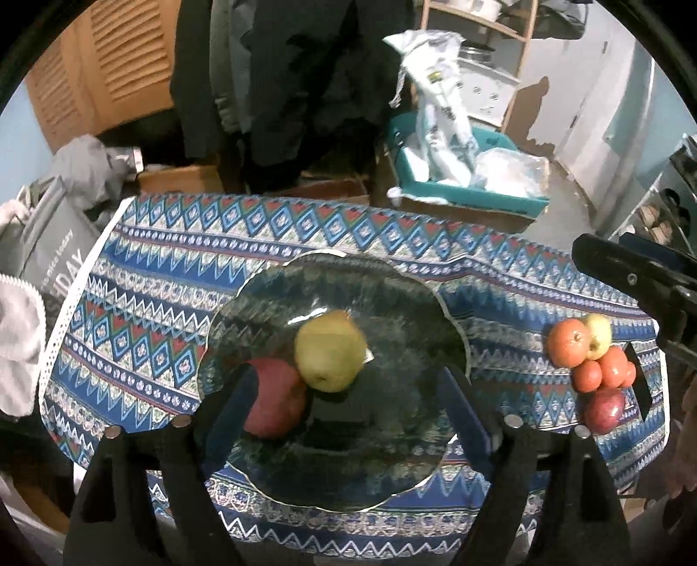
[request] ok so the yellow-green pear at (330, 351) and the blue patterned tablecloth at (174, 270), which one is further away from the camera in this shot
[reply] The blue patterned tablecloth
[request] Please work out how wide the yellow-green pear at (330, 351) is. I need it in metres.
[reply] 0.067 metres
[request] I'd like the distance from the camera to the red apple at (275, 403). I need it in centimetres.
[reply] 19.4 centimetres
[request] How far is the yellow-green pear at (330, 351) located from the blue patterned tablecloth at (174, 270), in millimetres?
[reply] 245 millimetres
